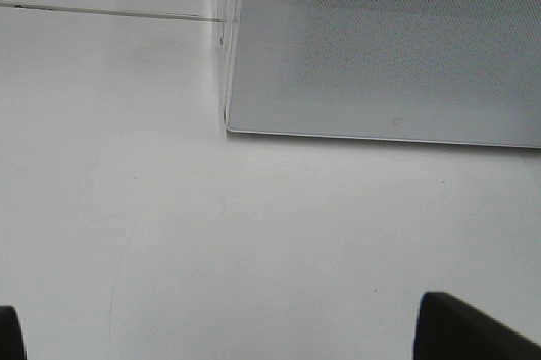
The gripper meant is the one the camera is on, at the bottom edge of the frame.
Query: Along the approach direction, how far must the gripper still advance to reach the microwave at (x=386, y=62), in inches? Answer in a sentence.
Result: Along where the gripper points, the separation between its tips and the microwave at (x=386, y=62) is 15.3 in.
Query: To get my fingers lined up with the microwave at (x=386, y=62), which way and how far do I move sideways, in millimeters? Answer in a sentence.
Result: To line the gripper up with the microwave at (x=386, y=62), it needs to move 158 mm right.
